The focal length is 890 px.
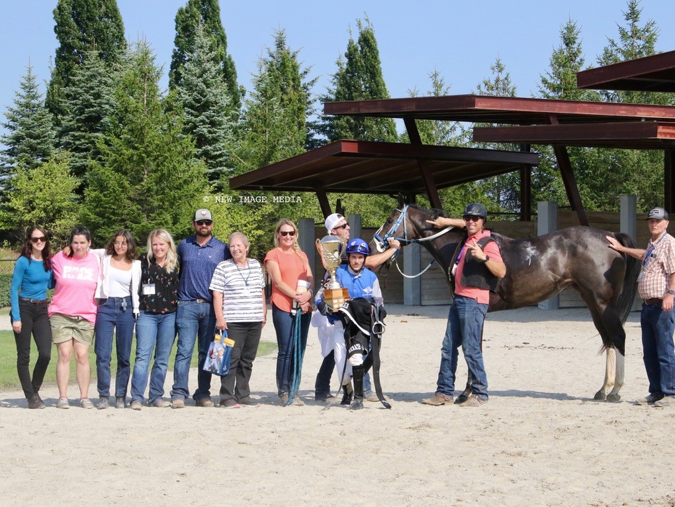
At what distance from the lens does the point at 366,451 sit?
6521 millimetres

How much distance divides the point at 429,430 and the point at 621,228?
13.5m

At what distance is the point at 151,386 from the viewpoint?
8.68 metres

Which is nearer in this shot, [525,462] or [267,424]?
[525,462]

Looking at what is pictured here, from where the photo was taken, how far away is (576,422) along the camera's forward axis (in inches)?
296

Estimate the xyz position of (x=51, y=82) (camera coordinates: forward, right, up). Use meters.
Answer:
(46.32, -14.76, 8.82)

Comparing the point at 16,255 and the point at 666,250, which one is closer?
the point at 666,250

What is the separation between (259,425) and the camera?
7.64 meters

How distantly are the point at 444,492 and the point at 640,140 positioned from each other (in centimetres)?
1210

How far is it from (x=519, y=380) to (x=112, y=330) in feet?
15.6

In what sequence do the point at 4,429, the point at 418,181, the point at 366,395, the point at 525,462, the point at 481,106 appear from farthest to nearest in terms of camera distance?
the point at 418,181
the point at 481,106
the point at 366,395
the point at 4,429
the point at 525,462

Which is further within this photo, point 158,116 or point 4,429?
point 158,116

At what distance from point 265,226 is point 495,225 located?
15.6 m

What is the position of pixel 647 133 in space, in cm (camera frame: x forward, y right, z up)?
(1511, 528, 204)

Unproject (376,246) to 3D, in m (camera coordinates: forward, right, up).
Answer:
(9.31, 0.40, 0.07)

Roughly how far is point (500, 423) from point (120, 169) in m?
24.8

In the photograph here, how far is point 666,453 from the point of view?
246 inches

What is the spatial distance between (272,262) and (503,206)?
33.5 metres

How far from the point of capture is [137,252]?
350 inches

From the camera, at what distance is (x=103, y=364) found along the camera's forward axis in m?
8.71

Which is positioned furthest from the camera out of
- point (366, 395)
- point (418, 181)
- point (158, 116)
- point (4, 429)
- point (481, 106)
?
point (158, 116)

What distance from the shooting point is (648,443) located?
21.6ft

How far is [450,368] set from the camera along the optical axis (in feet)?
28.0
